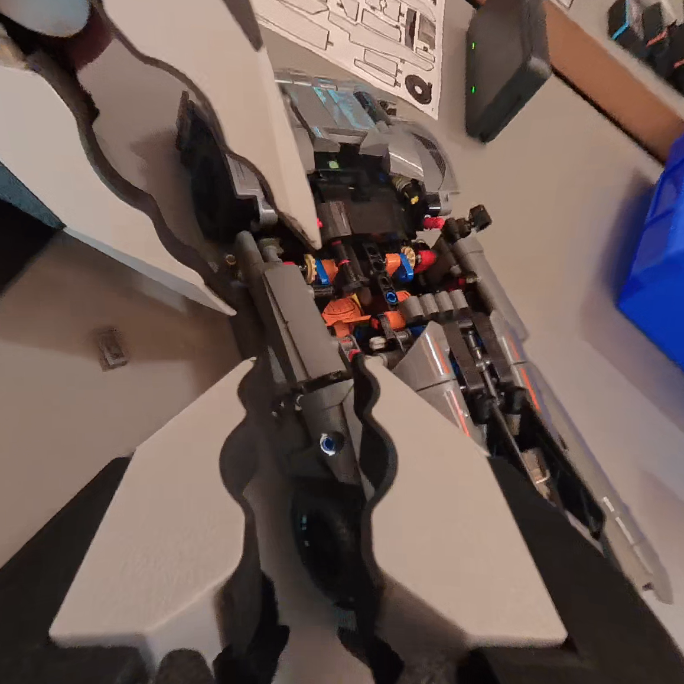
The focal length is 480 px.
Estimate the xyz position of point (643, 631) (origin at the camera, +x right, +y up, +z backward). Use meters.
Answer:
(0.040, -0.039, -0.062)

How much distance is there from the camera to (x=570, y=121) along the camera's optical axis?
1.499 ft

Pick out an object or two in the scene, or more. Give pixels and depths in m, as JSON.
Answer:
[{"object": "car", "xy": [382, 282], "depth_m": 0.220}]

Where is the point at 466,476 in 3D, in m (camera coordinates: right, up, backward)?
(0.023, -0.026, -0.088)

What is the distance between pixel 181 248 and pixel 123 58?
0.506 ft

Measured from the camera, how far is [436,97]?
37.6cm

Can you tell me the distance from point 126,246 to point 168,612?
0.12 meters

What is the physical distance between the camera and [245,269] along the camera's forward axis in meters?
0.19

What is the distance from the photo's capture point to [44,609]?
0.06 m

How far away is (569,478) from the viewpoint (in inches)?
6.57

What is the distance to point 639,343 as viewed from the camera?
365 mm

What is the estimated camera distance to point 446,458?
0.09 meters

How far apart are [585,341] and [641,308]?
0.06 metres

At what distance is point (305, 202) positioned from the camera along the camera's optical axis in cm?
17.3
